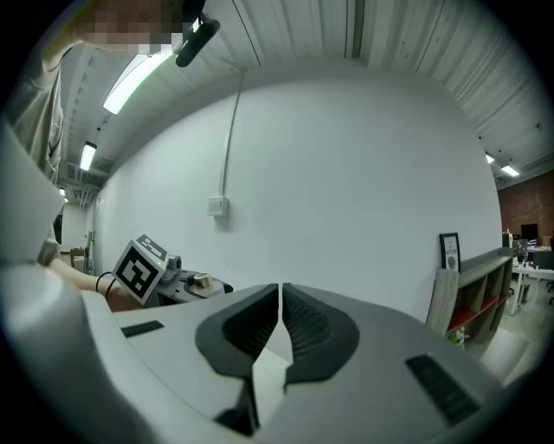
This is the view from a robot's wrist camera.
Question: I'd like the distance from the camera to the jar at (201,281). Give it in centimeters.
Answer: 20.4 cm

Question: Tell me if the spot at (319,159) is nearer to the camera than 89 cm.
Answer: yes

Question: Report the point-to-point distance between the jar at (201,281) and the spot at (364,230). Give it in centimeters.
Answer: 53.5 cm

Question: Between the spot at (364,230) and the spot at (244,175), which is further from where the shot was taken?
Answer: the spot at (244,175)

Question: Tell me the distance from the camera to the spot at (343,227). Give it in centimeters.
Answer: 46.9 cm

